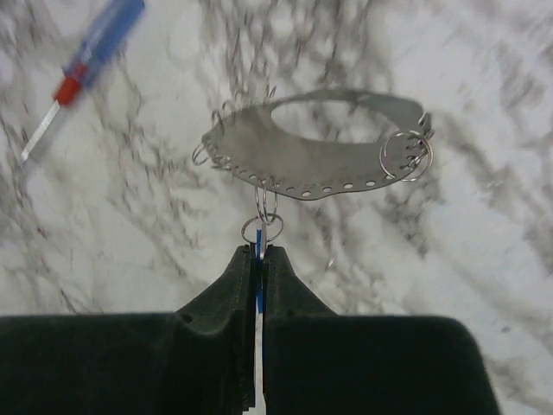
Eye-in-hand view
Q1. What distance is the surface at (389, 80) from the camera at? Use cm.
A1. 31.6 cm

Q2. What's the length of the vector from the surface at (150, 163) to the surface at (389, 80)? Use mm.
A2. 234 mm

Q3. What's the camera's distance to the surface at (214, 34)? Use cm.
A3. 31.0 cm

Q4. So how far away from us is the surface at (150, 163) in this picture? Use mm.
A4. 308 mm

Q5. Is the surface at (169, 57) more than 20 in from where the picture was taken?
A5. No

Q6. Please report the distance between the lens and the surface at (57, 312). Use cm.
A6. 30.4 cm

